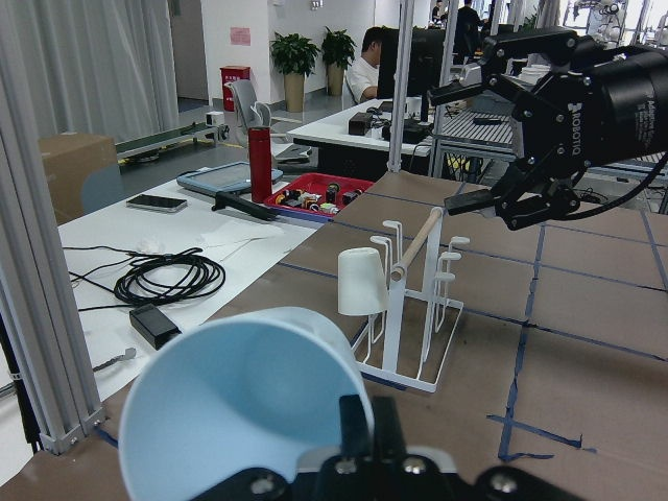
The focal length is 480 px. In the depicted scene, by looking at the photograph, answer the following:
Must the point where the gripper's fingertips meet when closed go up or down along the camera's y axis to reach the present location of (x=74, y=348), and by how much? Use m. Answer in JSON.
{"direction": "down", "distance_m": 0.045}

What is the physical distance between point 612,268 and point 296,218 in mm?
767

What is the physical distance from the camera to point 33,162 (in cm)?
43.8

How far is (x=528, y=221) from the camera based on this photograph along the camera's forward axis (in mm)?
397

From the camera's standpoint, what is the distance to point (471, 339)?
2.506ft

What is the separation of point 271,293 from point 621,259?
0.748m

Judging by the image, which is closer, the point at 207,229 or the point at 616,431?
the point at 616,431

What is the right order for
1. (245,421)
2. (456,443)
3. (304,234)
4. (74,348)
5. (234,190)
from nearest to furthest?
(245,421)
(74,348)
(456,443)
(304,234)
(234,190)

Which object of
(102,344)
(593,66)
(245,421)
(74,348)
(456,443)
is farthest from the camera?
(102,344)

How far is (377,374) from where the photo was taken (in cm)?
67.7

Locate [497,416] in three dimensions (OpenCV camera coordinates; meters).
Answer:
(0.206, 0.211, 0.620)

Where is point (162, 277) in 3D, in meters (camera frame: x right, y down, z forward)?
(-0.375, 0.053, 1.043)

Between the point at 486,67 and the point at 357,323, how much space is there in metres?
0.523

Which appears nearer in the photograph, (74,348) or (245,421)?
(245,421)

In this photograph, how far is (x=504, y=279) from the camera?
3.080 feet

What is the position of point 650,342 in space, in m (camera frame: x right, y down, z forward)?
(0.502, 0.144, 0.771)

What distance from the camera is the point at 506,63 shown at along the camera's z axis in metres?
0.336

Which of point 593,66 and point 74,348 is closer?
point 593,66

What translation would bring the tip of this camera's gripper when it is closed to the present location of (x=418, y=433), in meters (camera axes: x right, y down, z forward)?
(0.087, 0.164, 0.430)

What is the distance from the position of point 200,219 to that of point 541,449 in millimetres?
1030

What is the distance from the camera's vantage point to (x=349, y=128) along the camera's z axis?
2248 mm

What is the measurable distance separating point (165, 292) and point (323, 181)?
2.424 ft

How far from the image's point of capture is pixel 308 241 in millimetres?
1062

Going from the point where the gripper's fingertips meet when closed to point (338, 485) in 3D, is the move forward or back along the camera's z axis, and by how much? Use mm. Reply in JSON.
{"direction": "back", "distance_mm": 54}

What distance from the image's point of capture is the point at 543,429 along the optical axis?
1.976 ft

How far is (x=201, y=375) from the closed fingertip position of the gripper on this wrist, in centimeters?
6.9

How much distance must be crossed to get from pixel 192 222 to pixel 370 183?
0.562 meters
